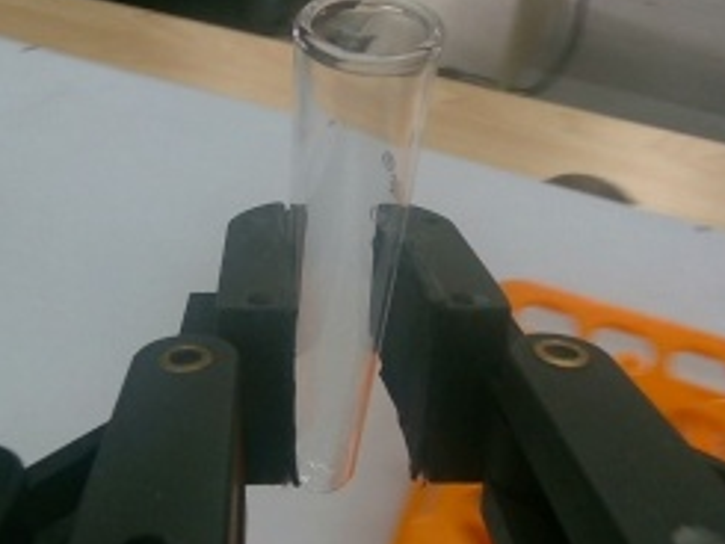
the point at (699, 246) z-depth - 303 mm
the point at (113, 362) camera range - 243 mm
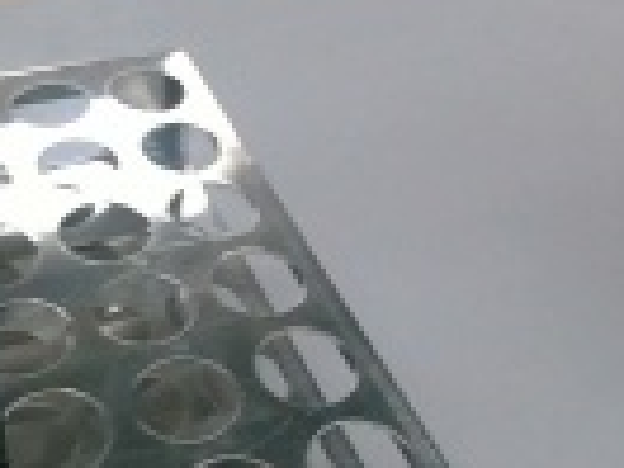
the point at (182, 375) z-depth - 182 mm
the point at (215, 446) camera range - 172 mm
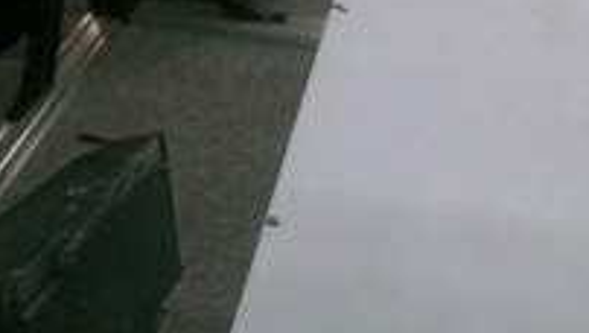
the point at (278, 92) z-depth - 1263 mm
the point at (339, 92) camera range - 252 mm
